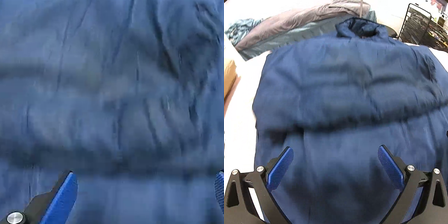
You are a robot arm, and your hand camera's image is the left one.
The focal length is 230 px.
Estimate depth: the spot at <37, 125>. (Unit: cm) 16.8
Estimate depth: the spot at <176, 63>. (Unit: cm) 17.8
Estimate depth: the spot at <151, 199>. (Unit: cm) 16.4
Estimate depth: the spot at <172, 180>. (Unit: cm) 16.6
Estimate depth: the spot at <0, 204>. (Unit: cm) 17.8
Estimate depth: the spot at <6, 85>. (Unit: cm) 17.9
